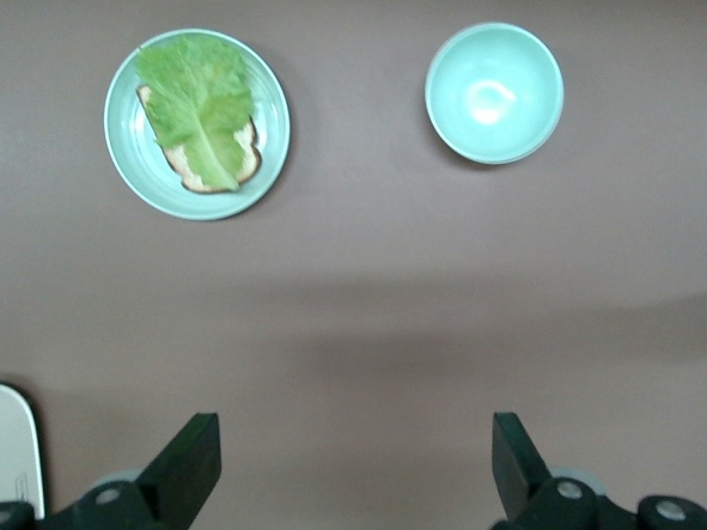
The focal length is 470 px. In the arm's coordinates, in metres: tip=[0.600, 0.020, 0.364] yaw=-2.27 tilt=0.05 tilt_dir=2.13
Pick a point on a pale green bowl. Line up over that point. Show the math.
Pale green bowl: pixel (493, 81)
Going straight down, the gripper lands at: (382, 259)
Offset right in the image ≈ 0.124 m
Offset up in the image ≈ 0.193 m
Image right, in the arm's axes = (cos(yaw), sin(yaw)) = (cos(-2.27), sin(-2.27)) = (-0.644, -0.765)
Image up, in the arm's axes = (-sin(yaw), cos(yaw)) = (0.765, -0.644)
Move = offset right × image right + offset up × image up = 0.124 × (-0.644, -0.765) + 0.193 × (0.765, -0.644) = (0.068, -0.219) m
Goal = tip + move = (0.600, 0.020) + (0.068, -0.219) = (0.668, -0.199) m
Distance to move = √(0.068² + (-0.219)²) = 0.229 m
Already lined up (within 0.02 m)? 0.229 ≥ 0.02, so no
